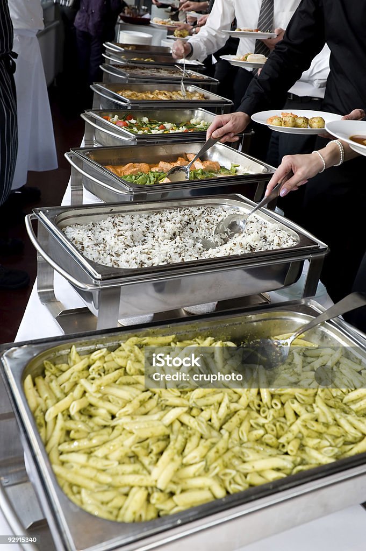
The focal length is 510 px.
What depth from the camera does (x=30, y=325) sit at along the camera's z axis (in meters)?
1.14

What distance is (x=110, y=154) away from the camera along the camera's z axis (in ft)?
6.23

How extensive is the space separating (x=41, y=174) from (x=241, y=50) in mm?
1724

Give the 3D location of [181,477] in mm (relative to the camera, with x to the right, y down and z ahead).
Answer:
(-2, 284, 716)

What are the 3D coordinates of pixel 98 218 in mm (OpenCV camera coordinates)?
(-217, -147, 1309)

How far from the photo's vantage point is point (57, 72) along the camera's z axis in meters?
6.64

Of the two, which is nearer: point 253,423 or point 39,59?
point 253,423

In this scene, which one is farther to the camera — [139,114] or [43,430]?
[139,114]

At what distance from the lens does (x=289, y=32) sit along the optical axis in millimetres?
1976

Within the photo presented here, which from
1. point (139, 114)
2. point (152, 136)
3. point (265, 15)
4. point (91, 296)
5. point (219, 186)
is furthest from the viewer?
point (265, 15)

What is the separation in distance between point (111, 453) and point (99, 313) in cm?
34

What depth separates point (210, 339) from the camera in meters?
0.97

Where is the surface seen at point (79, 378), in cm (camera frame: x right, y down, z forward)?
(-17, 17, 85)

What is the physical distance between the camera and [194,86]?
3000mm

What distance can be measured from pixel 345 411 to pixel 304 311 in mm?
244

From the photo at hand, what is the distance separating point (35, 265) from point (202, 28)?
2071mm

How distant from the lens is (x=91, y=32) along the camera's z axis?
5.57 meters

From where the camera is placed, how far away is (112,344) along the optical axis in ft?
3.02

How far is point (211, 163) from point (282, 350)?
115cm

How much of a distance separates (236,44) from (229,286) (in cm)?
318

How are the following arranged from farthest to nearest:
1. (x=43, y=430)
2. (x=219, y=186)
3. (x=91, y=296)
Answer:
(x=219, y=186), (x=91, y=296), (x=43, y=430)

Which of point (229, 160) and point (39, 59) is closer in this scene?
point (229, 160)

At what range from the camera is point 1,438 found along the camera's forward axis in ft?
2.65
